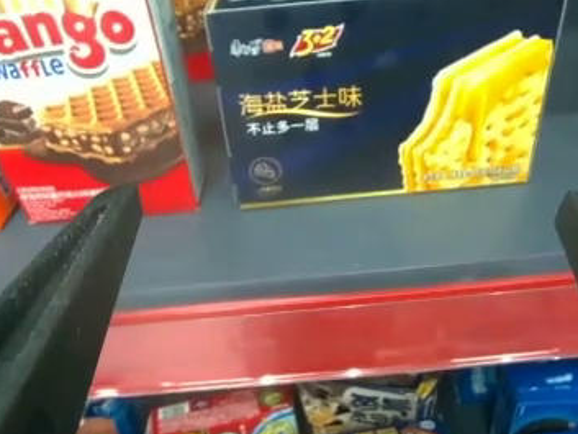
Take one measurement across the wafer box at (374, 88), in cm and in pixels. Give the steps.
True size ≈ 14.7 cm
Edge pixels: (221, 102), (549, 73)
Size in pixels = √((549 − 221)² + (102 − 73)²) = 329 px
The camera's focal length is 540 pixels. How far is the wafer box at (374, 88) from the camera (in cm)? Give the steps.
Depth = focal length × true size / size in pixels = 540 × 14.7 / 329 = 24.1 cm
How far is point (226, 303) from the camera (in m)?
0.23
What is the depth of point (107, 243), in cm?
10.7
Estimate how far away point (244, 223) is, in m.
0.26
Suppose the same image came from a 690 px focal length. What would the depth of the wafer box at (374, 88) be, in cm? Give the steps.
Depth = focal length × true size / size in pixels = 690 × 14.7 / 329 = 30.8 cm
